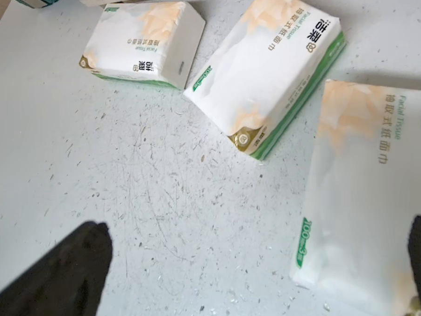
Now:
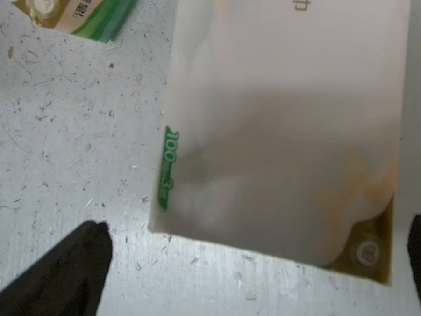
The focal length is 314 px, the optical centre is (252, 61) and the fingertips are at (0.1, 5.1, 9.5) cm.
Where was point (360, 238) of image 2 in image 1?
[416, 307]
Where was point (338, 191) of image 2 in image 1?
[403, 274]
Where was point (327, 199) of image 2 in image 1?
[395, 278]
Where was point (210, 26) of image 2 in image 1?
[332, 165]
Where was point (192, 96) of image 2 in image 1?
[319, 203]
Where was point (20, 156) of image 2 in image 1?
[199, 226]
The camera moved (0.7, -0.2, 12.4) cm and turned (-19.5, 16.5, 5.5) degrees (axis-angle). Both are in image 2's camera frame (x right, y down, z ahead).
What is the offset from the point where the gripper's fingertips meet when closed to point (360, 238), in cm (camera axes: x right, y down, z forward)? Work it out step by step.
In image 1: (416, 307)
Lens distortion: small, but non-square pixels can throw off triangulation
Depth ≈ 10.4 cm
Right of the camera ≈ 3.6 cm
Down from the camera ≈ 5.5 cm
Offset = (right, down, depth) - fingertips = (3.6, 5.5, 10.4) - (0.1, 5.1, 9.5) = (3.5, 0.4, 0.9) cm
Between the fingers? maybe
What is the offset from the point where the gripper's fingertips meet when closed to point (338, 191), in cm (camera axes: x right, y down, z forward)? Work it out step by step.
In image 1: (403, 274)
Lens distortion: small, but non-square pixels can throw off triangulation
Depth ≈ 10.6 cm
Right of the camera ≈ 2.9 cm
Down from the camera ≈ 4.1 cm
Offset = (right, down, depth) - fingertips = (2.9, 4.1, 10.6) - (0.1, 5.1, 9.5) = (2.8, -1.0, 1.1) cm
Between the fingers? maybe
